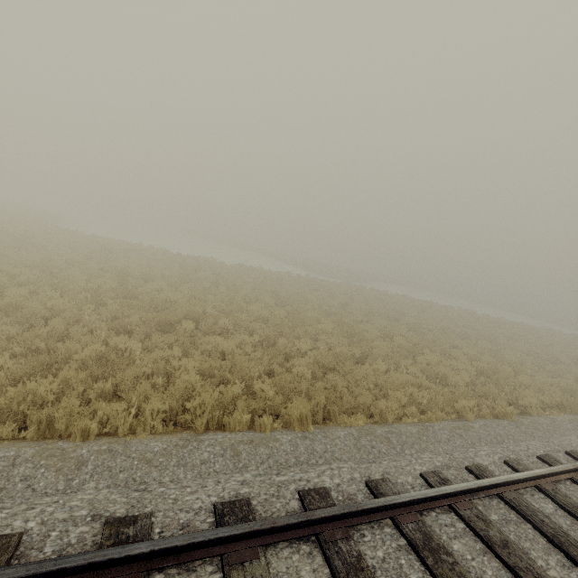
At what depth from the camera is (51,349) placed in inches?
265

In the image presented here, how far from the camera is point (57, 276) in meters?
11.9

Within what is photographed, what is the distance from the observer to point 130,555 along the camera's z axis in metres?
2.50

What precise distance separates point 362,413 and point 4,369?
289 inches

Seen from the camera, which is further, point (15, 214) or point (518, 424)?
point (15, 214)

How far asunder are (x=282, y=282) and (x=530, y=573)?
20.3m

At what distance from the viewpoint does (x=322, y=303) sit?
18078 millimetres

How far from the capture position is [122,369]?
6164mm

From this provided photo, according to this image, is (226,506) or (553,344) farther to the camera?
(553,344)

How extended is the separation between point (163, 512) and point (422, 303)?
1188 inches

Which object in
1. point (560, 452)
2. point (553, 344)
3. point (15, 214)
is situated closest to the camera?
point (560, 452)

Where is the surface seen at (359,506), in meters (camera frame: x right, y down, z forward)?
(0.86, 2.64, 3.51)

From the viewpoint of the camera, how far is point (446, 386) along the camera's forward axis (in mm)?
9133

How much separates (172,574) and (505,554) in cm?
384

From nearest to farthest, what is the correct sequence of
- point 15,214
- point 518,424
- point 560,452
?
point 560,452
point 518,424
point 15,214

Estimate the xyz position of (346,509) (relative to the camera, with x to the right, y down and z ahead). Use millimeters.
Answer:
(678, 2610, 3416)

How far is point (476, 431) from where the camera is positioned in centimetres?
668

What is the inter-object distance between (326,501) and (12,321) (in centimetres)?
842

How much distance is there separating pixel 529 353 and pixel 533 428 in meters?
13.0

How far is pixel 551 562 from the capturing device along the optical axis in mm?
3617

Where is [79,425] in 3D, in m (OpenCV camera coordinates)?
(-3.05, 1.98, 4.19)

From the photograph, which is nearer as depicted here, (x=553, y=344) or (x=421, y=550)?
(x=421, y=550)

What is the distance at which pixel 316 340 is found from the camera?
12.1m
